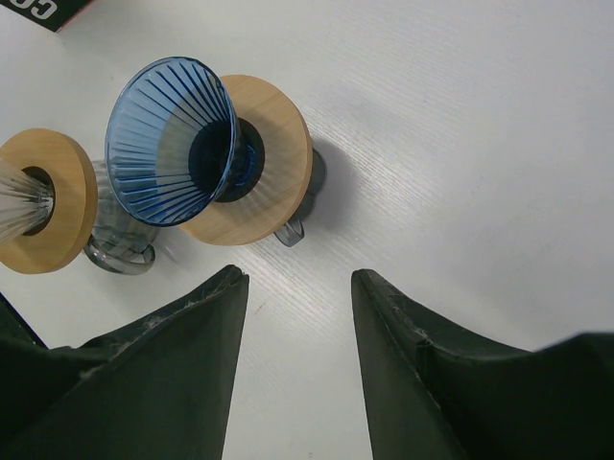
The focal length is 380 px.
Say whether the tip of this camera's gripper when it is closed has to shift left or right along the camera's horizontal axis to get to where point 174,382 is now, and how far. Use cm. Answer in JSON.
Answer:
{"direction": "left", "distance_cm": 2.2}

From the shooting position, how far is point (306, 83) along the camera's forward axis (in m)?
0.346

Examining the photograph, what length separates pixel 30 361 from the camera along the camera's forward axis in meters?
0.038

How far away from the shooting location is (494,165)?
11.58 inches

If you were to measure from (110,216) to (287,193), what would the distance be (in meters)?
0.173

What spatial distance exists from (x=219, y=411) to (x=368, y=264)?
0.760ft

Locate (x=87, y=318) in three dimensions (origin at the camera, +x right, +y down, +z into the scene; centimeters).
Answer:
(-24.3, 10.3, 41.8)

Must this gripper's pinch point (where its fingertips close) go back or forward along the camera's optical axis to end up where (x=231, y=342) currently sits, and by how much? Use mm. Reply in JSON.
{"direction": "back", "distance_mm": 27}

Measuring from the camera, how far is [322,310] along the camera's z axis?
333 millimetres

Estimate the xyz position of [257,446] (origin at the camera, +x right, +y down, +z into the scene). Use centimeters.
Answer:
(-4.4, 20.5, 34.8)

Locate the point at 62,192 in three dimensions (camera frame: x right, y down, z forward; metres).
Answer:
(-0.189, -0.027, 0.292)

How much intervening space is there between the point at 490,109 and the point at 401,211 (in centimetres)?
10.6

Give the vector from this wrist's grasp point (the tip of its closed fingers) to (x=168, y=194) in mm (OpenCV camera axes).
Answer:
(-88, -40, 100)

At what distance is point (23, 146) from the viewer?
307 mm

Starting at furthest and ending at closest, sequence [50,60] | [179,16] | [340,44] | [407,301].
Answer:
[50,60] > [179,16] > [340,44] > [407,301]

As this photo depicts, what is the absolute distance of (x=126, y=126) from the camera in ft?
0.765

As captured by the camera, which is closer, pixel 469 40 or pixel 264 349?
pixel 469 40

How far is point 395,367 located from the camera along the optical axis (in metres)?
0.081

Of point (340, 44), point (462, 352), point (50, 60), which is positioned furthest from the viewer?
point (50, 60)

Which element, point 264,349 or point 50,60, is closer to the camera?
point 264,349

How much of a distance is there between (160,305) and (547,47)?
1.355 ft

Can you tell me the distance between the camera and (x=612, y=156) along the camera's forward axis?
10.63 inches

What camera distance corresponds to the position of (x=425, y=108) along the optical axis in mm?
312

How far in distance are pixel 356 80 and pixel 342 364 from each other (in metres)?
0.250

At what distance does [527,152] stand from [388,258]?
5.30 inches

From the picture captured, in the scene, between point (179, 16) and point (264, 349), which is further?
point (179, 16)

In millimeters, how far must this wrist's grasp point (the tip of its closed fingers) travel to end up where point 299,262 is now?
193
